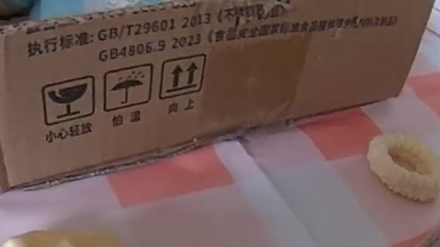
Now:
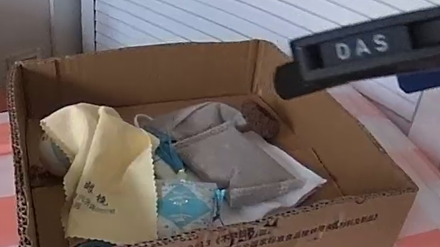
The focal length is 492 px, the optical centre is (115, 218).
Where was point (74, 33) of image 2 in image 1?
out of view
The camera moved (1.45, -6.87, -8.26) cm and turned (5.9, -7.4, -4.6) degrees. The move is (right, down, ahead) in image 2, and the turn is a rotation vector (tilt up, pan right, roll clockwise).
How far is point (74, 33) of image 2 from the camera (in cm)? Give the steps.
Same point in image 1: out of view, so can't triangulate
Depth ≈ 105.4 cm
